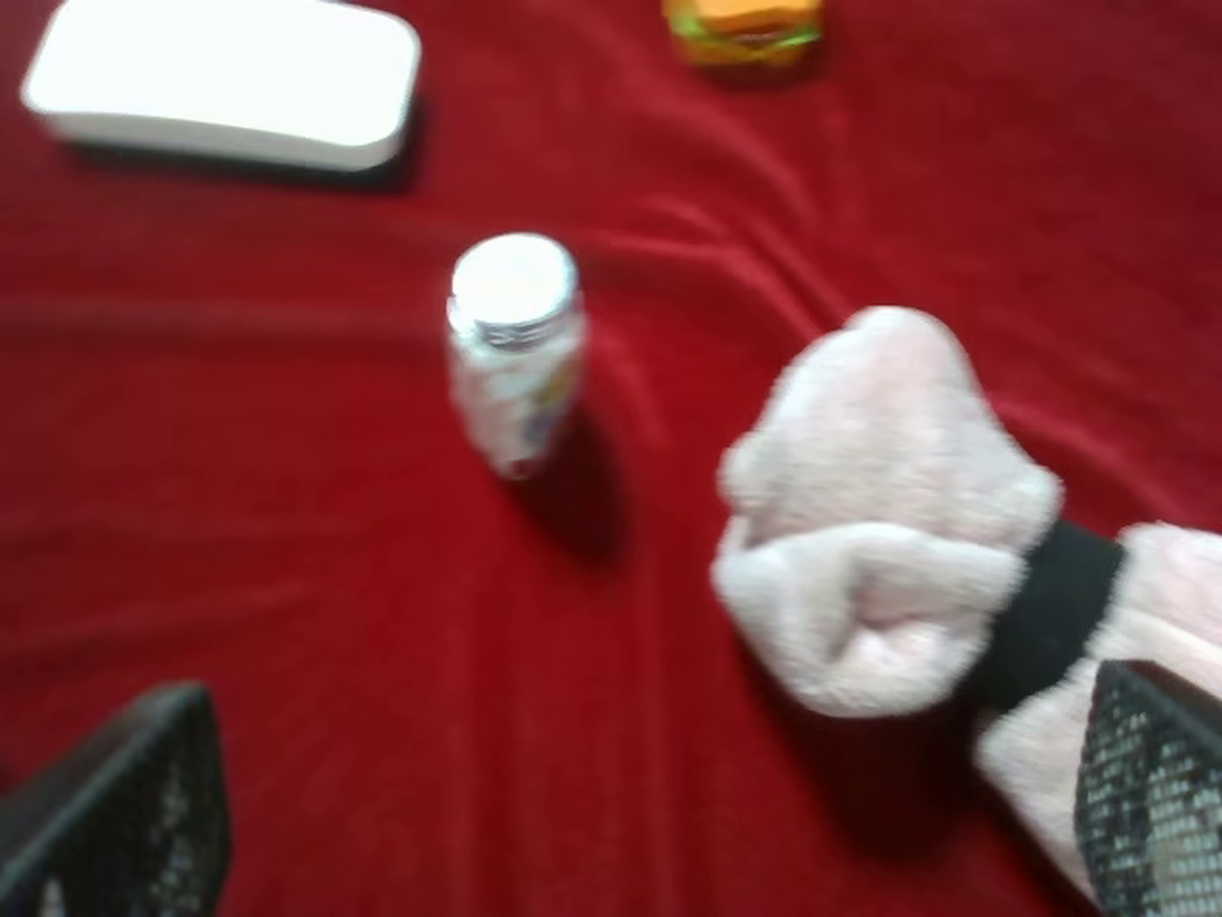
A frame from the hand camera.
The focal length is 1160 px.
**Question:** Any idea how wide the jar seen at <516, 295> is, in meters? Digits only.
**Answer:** 0.038

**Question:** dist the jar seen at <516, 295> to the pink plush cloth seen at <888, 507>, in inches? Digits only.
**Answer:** 4.5

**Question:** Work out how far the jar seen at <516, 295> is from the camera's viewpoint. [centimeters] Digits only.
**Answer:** 31.5

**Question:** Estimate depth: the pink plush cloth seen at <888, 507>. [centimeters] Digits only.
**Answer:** 30.9

